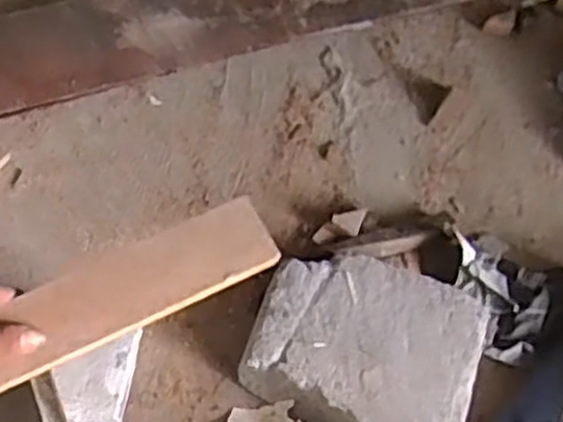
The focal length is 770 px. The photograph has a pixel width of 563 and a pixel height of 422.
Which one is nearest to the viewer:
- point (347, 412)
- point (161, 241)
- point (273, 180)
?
point (161, 241)

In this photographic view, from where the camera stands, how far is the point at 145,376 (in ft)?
2.374

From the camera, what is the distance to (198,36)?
0.858 m

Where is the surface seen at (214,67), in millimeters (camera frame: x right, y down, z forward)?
(-79, -160, 892)

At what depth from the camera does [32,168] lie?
31.31 inches

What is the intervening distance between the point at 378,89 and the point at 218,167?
209mm

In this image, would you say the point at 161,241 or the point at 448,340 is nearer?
the point at 161,241

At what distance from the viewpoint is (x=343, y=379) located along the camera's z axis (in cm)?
70.2

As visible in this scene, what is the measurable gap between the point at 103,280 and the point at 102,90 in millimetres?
354

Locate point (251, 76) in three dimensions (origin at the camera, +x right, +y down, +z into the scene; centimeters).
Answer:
(-3.9, -15.0, 90.2)

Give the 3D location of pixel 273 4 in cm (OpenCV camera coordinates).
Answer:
(-1.6, -22.4, 89.4)

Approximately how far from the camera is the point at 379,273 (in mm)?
760

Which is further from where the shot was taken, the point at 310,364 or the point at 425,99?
the point at 425,99

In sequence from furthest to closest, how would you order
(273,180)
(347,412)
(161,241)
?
(273,180), (347,412), (161,241)

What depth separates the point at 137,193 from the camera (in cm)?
81.3

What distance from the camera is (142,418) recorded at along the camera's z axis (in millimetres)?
707

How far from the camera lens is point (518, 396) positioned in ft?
2.532

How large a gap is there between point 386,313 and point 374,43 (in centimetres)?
35.2

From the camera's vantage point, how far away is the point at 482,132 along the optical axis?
924 millimetres

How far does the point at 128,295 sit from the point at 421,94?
1.682 ft

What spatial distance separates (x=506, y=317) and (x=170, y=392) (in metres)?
0.337

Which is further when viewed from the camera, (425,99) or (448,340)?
(425,99)

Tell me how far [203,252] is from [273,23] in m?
0.412
